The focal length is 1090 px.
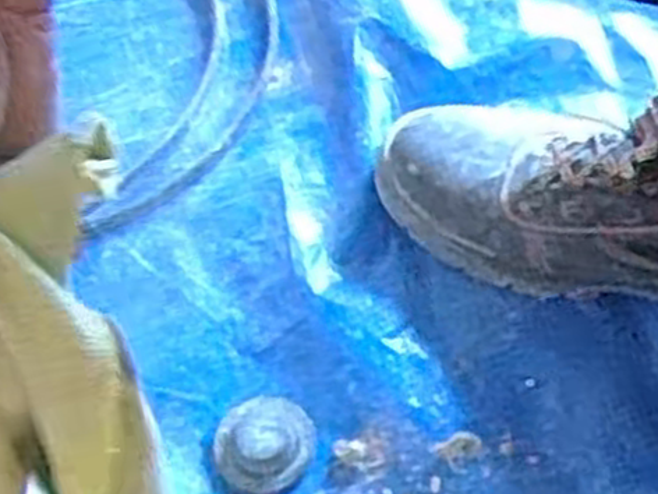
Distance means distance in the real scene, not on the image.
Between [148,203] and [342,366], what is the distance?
6.33 inches

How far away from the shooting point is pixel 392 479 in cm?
58.6

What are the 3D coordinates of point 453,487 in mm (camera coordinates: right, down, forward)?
(65, 124, 574)

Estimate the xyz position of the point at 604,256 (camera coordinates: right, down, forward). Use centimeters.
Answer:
(14.8, 0.5, 58.8)

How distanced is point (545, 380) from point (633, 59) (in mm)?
241

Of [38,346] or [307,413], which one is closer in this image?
[38,346]

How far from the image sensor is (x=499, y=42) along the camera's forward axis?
2.336 feet

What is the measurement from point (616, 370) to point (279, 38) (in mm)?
315

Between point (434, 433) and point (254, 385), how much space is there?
0.342 ft

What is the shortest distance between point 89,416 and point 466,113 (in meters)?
0.360

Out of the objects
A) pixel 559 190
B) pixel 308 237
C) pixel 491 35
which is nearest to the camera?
pixel 559 190

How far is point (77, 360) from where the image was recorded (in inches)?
13.45

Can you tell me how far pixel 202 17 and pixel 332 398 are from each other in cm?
30.5

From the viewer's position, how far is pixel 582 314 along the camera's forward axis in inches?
24.87

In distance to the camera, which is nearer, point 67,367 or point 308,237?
point 67,367

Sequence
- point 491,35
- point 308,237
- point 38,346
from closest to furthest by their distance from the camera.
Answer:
point 38,346
point 308,237
point 491,35

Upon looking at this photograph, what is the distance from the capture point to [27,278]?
0.328m

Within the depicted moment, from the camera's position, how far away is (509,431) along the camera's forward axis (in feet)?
1.964

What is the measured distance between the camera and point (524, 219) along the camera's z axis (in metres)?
0.602

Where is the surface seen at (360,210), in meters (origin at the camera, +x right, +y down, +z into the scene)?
(0.019, -0.023, 0.664)

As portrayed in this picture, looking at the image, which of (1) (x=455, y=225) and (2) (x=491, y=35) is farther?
(2) (x=491, y=35)

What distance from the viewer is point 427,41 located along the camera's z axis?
707 millimetres

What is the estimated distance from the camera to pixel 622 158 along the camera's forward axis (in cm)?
56.7
